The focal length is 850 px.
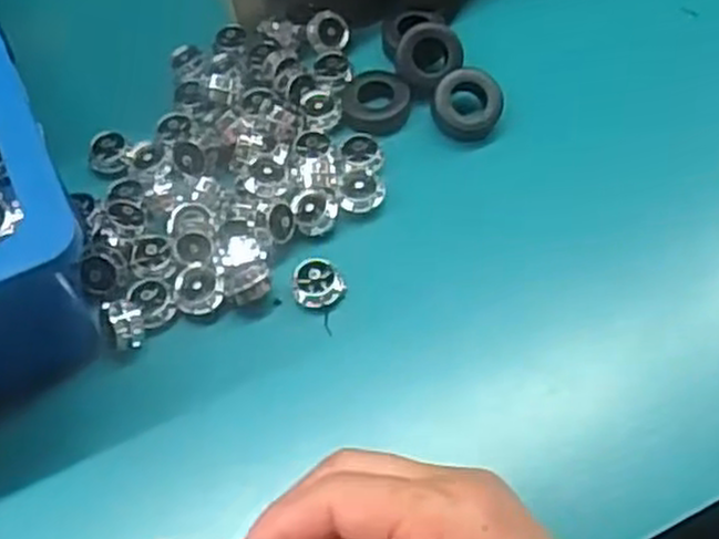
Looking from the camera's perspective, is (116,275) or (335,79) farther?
(335,79)

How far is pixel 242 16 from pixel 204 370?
22.9cm

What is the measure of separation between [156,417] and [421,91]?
0.233 meters

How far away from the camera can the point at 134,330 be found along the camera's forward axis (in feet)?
1.348

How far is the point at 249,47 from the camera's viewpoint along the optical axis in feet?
1.687

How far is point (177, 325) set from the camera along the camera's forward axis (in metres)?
0.424

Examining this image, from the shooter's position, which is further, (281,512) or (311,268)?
(311,268)

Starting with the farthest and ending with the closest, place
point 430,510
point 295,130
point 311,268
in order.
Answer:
point 295,130 > point 311,268 > point 430,510

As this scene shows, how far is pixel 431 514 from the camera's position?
0.262 metres

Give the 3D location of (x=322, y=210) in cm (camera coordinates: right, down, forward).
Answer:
(-1.9, -3.1, 44.5)

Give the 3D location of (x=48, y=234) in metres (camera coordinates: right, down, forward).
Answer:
(-0.120, -0.014, 0.327)

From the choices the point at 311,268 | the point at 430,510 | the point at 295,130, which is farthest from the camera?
the point at 295,130

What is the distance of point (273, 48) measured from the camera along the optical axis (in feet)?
1.657

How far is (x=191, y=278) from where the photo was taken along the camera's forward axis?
1.389 feet

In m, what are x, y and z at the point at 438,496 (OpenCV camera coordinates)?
(0.024, 0.070, 0.264)

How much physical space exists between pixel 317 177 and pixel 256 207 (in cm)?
4.1

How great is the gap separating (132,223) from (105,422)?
0.331ft

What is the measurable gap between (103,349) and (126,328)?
16mm

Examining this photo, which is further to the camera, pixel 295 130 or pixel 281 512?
pixel 295 130

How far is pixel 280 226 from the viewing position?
431mm

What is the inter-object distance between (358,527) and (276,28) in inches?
13.32

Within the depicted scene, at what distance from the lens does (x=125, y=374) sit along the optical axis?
41.5 cm

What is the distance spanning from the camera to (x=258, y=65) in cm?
50.4
